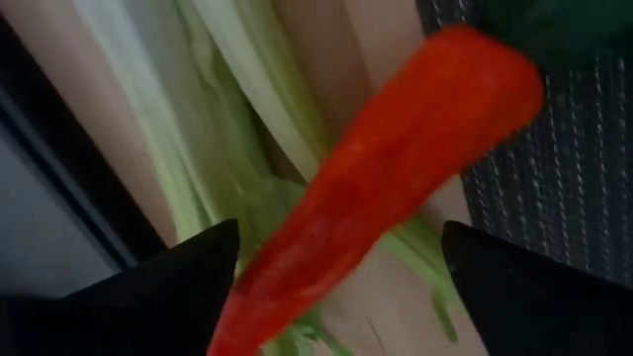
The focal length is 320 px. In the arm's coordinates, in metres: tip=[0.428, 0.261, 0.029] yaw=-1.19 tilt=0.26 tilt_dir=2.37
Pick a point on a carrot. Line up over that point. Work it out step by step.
Carrot: pixel (376, 178)
Spot straight below the gripper: (348, 236)
Offset right in the picture ≈ 0.009 m
Offset up in the picture ≈ 0.030 m
Picture right, in the arm's axes = (cos(yaw), sin(yaw)) = (cos(-1.19), sin(-1.19)) = (0.372, -0.928)
Picture up, in the arm's axes = (-sin(yaw), cos(yaw)) = (0.928, 0.372)
Move = offset right × picture right + offset up × picture up = 0.009 × (0.372, -0.928) + 0.030 × (0.928, 0.372) = (0.031, 0.003) m
Target = tip + move = (0.428, 0.261) + (0.031, 0.003) = (0.459, 0.264) m
Distance to move = √(0.031² + 0.003²) = 0.031 m
Lined up to begin with (within 0.02 m)? 0.031 ≥ 0.02, so no
